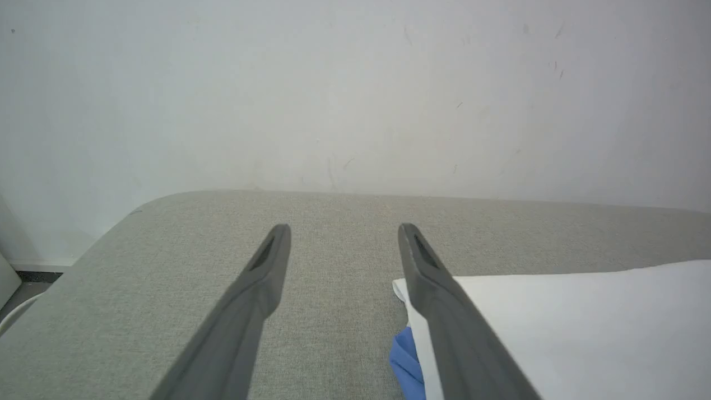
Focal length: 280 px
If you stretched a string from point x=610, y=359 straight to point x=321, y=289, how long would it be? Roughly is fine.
23 centimeters
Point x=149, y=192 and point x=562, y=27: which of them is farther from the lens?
Point x=149, y=192
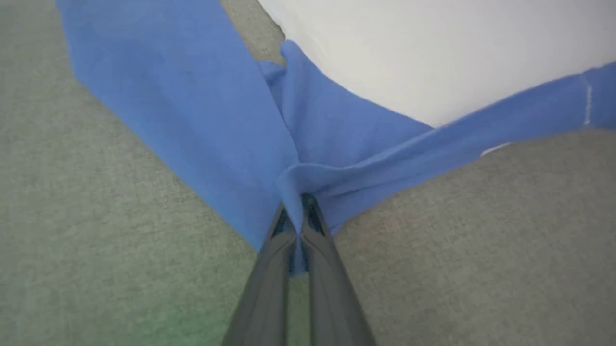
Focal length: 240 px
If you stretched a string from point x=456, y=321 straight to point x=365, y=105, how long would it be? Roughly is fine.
11 centimeters
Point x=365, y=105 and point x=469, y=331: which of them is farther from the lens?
Point x=365, y=105
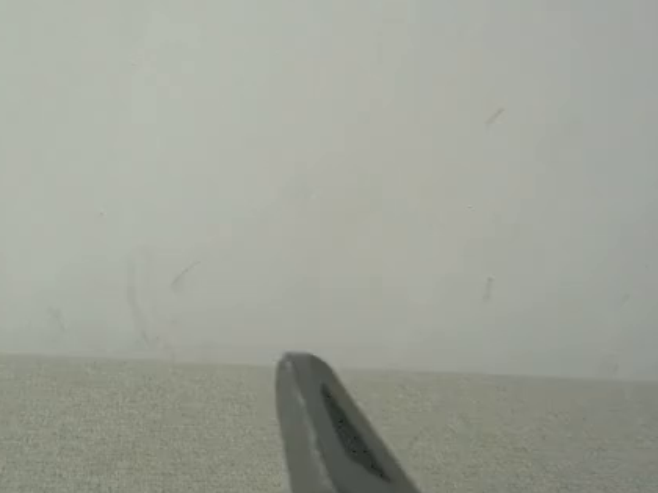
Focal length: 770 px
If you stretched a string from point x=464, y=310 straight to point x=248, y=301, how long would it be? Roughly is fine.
16 centimeters
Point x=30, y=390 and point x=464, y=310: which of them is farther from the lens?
Point x=464, y=310
